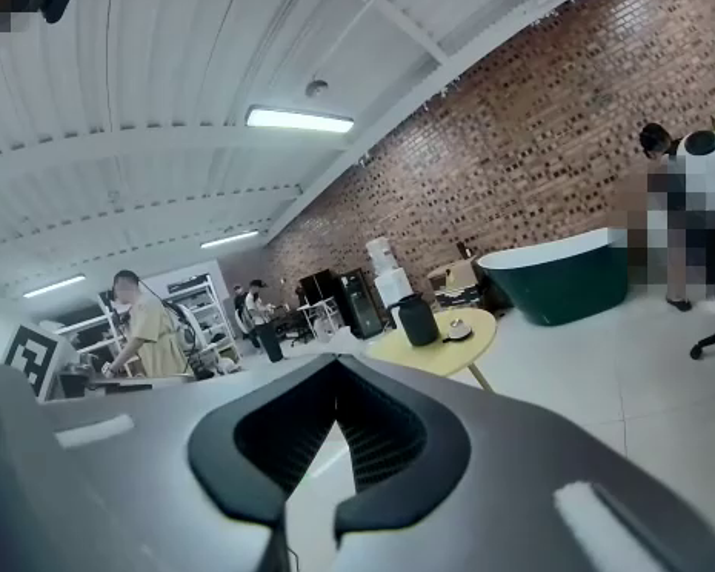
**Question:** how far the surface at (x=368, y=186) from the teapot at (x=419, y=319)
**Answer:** 2.59 metres.

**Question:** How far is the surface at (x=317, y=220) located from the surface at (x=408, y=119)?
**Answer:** 2.32 metres.

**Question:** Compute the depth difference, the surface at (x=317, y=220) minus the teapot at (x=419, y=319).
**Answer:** 3.10 metres.

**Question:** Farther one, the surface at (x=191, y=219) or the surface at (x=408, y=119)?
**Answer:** The surface at (x=191, y=219).

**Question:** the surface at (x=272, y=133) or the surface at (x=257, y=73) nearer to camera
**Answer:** The surface at (x=257, y=73).

